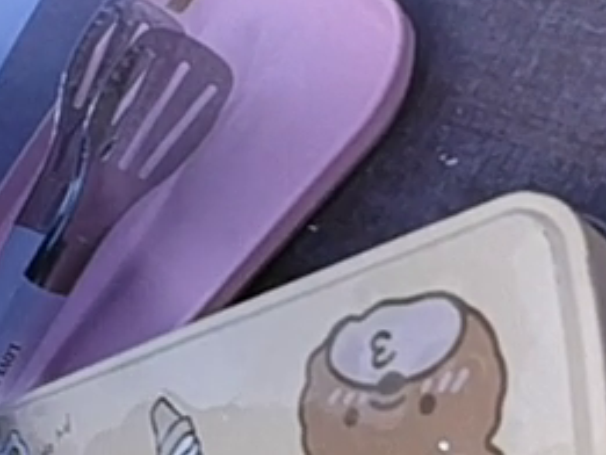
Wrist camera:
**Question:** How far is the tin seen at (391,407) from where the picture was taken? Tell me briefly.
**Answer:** The distance from the camera to the tin seen at (391,407) is 10.9 cm.

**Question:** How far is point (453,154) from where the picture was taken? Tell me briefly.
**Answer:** The distance from the camera to point (453,154) is 19.8 cm.

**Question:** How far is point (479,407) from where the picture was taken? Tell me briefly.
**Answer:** The distance from the camera to point (479,407) is 9.8 cm.

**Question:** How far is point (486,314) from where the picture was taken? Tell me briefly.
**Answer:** The distance from the camera to point (486,314) is 10.3 cm.

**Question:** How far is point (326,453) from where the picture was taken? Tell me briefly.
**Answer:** The distance from the camera to point (326,453) is 11.5 cm.

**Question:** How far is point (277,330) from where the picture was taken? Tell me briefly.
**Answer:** The distance from the camera to point (277,330) is 13.3 cm.

